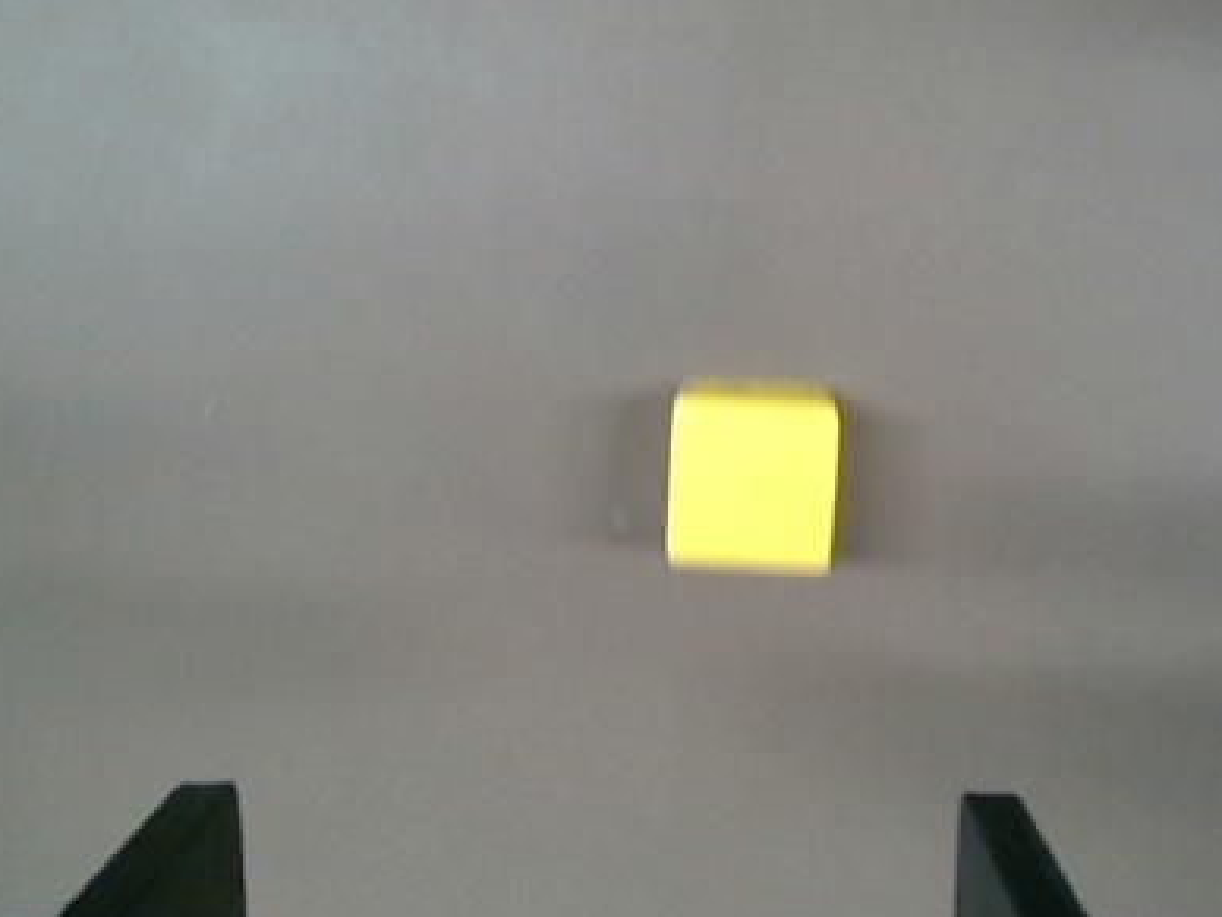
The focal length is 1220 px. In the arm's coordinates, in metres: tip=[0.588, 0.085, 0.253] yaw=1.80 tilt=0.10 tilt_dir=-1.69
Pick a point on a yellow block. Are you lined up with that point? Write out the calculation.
Yellow block: at (751, 445)
Spot straight below the gripper: (708, 528)
Gap right in the picture ≈ 0.012 m
Gap up in the picture ≈ 0.025 m
Picture right, in the arm's axes = (cos(yaw), sin(yaw)) = (cos(1.80), sin(1.80)) = (-0.227, 0.974)
Picture up, in the arm's axes = (-sin(yaw), cos(yaw)) = (-0.974, -0.227)
Move = gap right × picture right + gap up × picture up = 0.012 × (-0.227, 0.974) + 0.025 × (-0.974, -0.227) = (-0.027, 0.006) m
Goal = tip + move = (0.588, 0.085) + (-0.027, 0.006) = (0.561, 0.091) m
Distance to move = √((-0.027)² + 0.006²) = 0.028 m
Lined up (within 0.02 m)? 0.028 ≥ 0.02, so no
